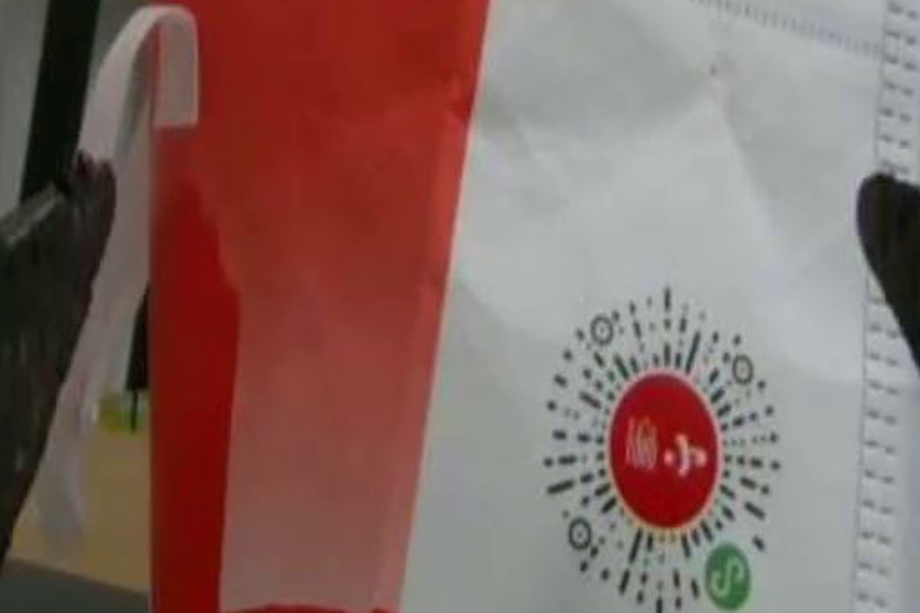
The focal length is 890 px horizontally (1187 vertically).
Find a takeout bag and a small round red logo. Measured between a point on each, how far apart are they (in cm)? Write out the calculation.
Takeout bag: pixel (530, 368), depth: about 17.1 cm
Small round red logo: pixel (662, 450), depth: about 17.0 cm
Gap across the image: about 2.8 cm
Depth gap = 17.1 - 17.0 = 0.1 cm
Distance = sqrt(gap across the image^2 + depth gap^2) = sqrt(2.8^2 + 0.1^2) = 2.8 cm
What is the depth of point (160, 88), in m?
0.24
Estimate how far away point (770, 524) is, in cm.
17.0
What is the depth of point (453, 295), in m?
0.17
